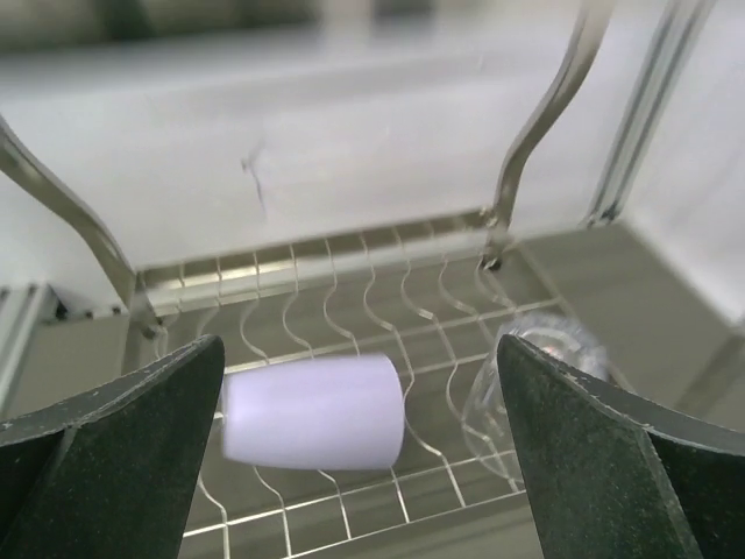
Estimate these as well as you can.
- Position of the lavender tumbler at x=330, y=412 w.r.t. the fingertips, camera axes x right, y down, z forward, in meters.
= (-0.022, 0.057, 0.124)
